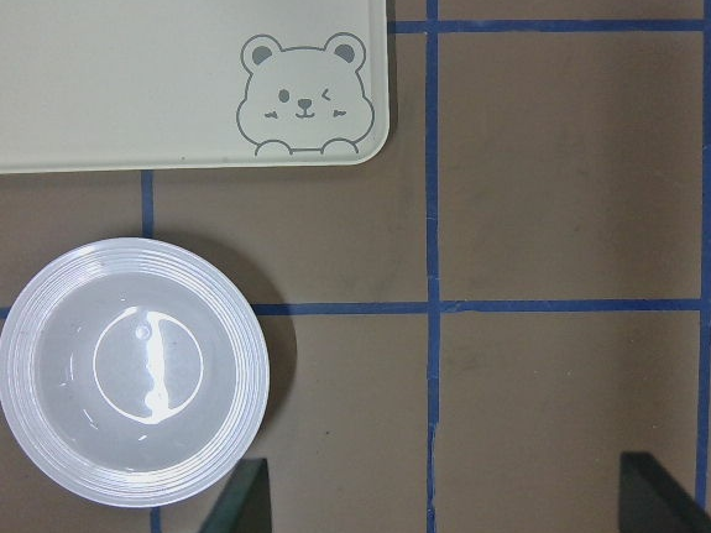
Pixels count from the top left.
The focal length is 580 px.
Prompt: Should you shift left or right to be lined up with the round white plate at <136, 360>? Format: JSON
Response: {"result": "left"}

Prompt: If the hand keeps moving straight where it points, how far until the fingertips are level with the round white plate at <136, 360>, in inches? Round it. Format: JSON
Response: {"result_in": 13}

